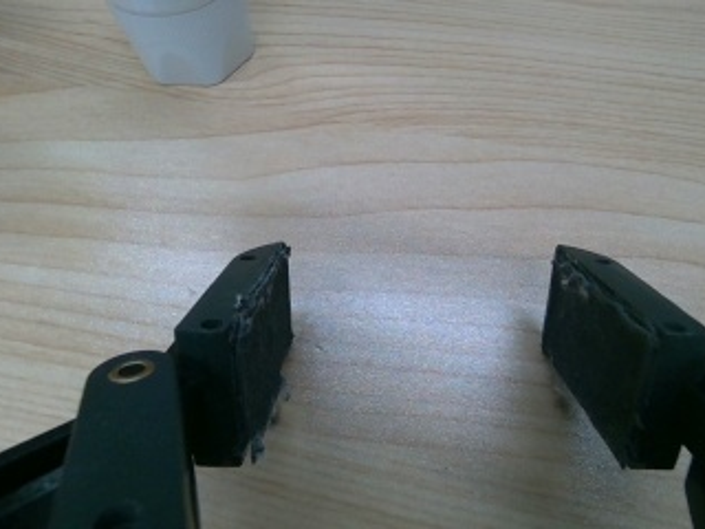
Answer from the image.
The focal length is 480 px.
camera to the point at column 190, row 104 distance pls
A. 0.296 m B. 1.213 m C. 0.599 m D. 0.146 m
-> D
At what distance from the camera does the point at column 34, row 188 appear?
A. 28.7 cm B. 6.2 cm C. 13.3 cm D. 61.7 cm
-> C
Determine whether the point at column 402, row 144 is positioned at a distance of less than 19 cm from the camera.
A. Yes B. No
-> A
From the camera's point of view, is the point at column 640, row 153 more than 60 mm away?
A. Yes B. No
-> A
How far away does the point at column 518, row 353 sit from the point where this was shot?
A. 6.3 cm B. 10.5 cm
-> B
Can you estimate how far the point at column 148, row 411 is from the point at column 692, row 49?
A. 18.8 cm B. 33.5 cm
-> A
